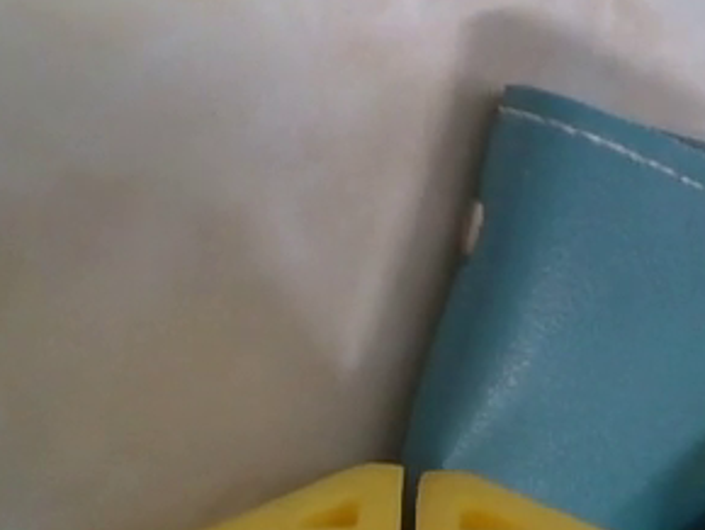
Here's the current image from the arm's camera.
Pixel (74, 74) and the card holder near (647, 317) sit about 6.6 centimeters from each other.
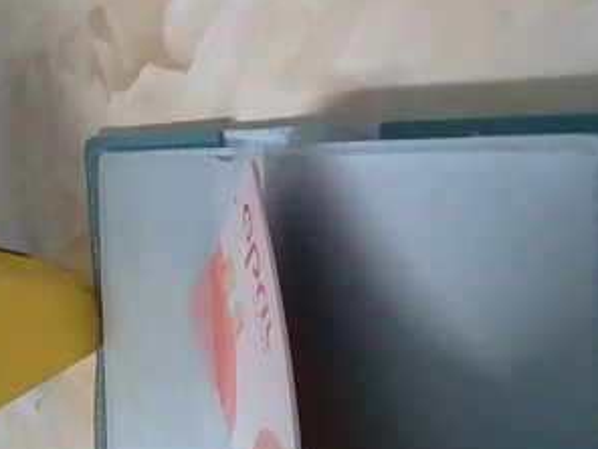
The card near (263, 354) and pixel (73, 306) sit about 8.7 centimeters from each other.
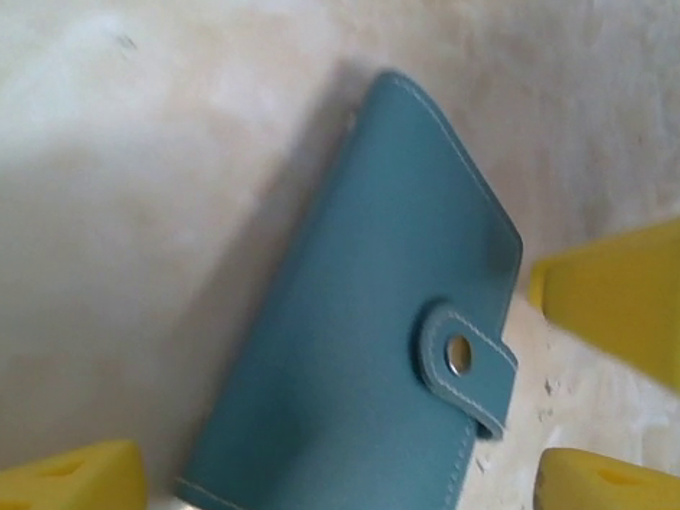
Pixel (418, 42) and the card holder near (360, 333) sit about 9.5 centimeters from each other.
